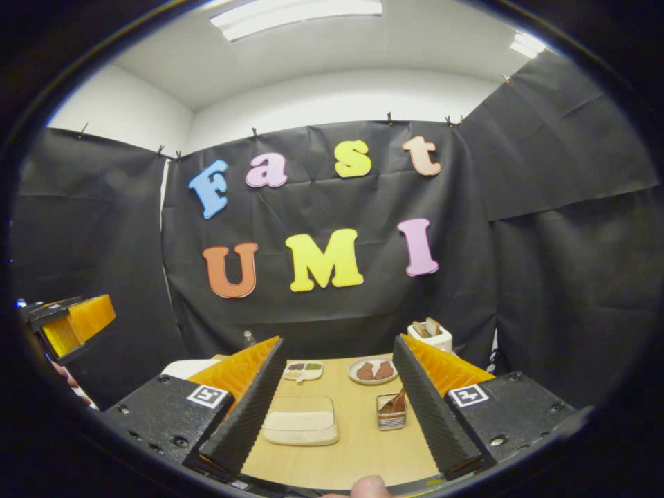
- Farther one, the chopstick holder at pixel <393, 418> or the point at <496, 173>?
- the point at <496, 173>
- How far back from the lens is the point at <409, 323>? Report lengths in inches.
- 40.4 in
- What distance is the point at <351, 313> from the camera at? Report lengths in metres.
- 1.051 m
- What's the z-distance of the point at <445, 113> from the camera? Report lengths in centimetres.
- 125.0 cm
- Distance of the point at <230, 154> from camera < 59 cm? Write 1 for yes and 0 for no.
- 0
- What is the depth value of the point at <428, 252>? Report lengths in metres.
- 1.062 m
